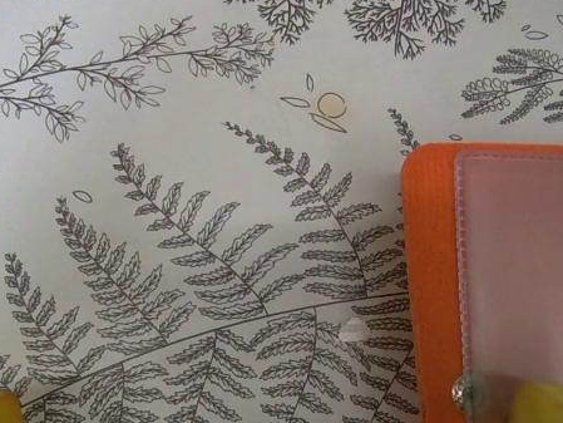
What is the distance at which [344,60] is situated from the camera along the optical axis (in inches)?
5.29

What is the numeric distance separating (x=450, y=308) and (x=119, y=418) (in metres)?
0.078

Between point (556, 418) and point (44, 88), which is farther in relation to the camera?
point (44, 88)

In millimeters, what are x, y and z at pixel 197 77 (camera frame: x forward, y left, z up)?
(130, 22, 35)

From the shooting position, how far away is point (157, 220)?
120 millimetres

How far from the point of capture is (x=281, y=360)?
0.377ft

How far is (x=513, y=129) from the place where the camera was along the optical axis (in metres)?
0.134

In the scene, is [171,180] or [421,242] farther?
[171,180]

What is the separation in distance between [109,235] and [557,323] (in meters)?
0.102

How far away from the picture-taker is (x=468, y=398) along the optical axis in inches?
3.90

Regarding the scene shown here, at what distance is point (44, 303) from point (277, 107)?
76 mm

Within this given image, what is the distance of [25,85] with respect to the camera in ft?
0.413

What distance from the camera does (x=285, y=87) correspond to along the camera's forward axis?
0.131 m

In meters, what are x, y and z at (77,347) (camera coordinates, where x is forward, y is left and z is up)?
(0.112, 0.048, -0.032)

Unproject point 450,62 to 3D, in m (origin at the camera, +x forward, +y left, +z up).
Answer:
(0.137, -0.046, 0.041)

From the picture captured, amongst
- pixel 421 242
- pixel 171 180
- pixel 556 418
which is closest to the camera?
pixel 556 418

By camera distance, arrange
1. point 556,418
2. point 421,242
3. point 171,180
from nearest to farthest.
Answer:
point 556,418 → point 421,242 → point 171,180

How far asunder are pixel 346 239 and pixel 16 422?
8.2cm

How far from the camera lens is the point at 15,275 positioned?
0.114m

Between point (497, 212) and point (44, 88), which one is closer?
point (497, 212)

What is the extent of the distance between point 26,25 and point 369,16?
3.67 inches

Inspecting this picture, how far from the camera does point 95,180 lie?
121mm

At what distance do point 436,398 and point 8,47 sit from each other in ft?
0.447
